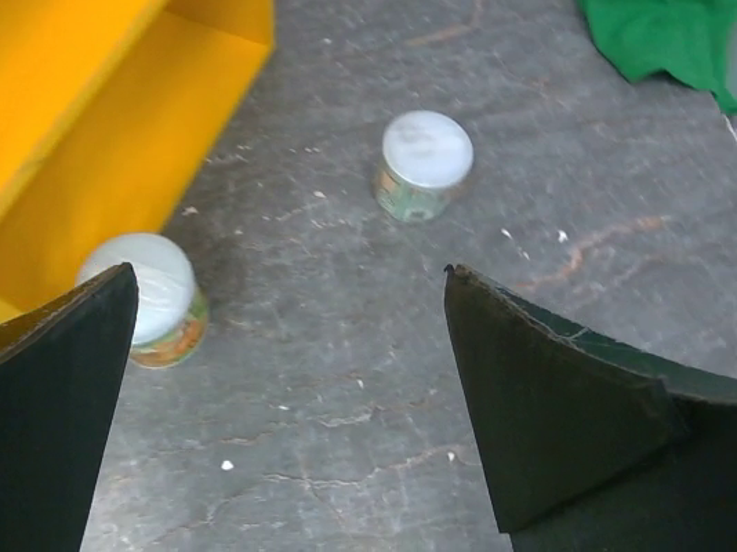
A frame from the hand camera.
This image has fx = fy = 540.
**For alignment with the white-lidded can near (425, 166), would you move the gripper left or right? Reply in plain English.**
Horizontally, the white-lidded can near (425, 166) is offset from the gripper to the right.

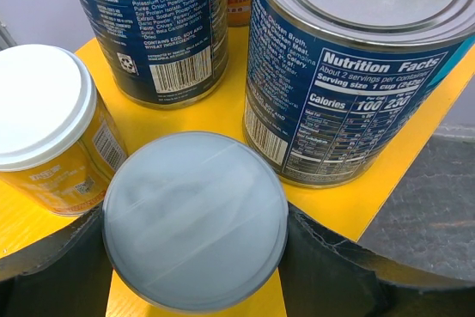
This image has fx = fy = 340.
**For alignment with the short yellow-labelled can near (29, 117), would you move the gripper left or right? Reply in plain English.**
Horizontally, the short yellow-labelled can near (29, 117) is offset from the gripper to the left.

